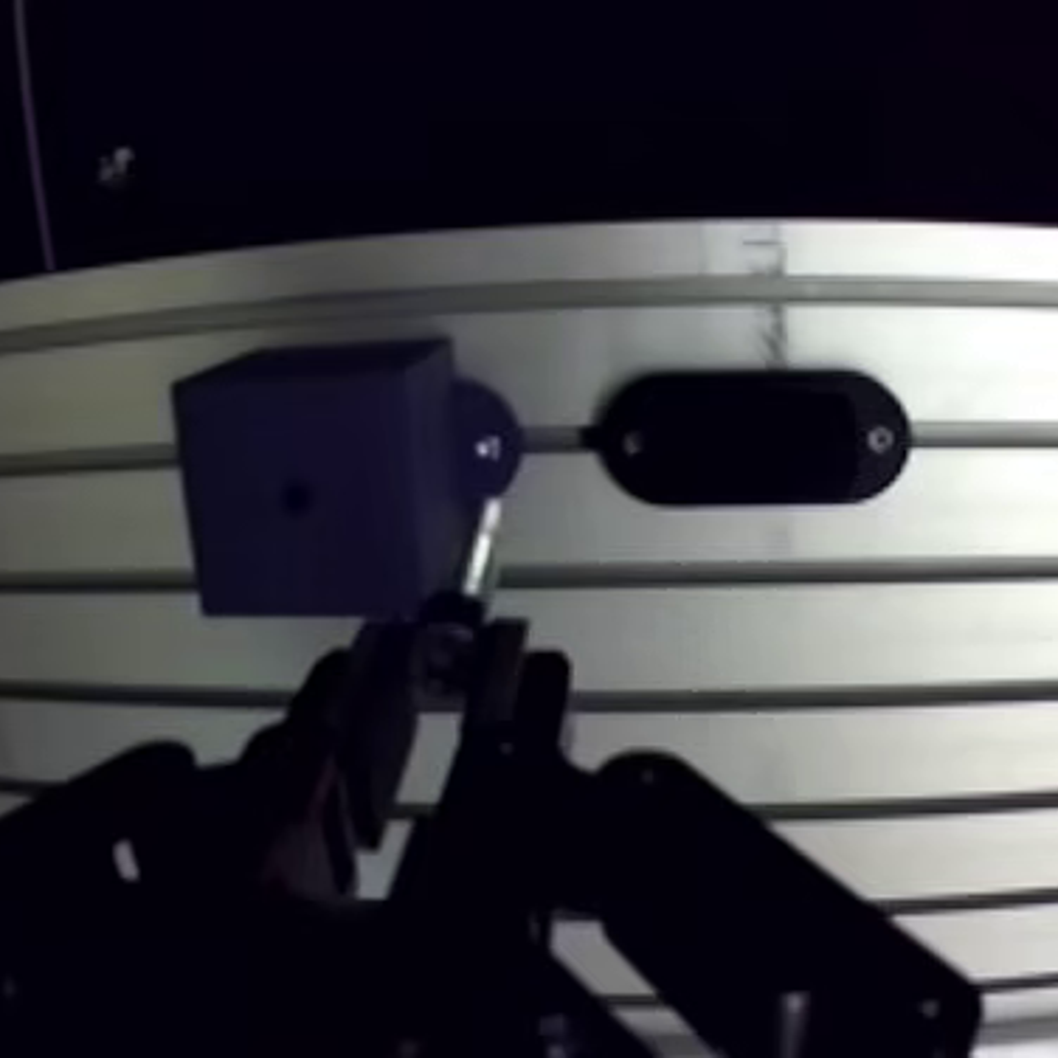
Does the black oval fixture at (716, 440) measure wider than 2 cm across? Return JSON. Answer: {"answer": true}
How long is the black oval fixture at (716, 440) physically in centimetres? Return JSON. Answer: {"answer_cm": 10.8}
What's the distance from my viewpoint to the dark blue block at (327, 507) in centimetres? Return JSON. Answer: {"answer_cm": 30.7}
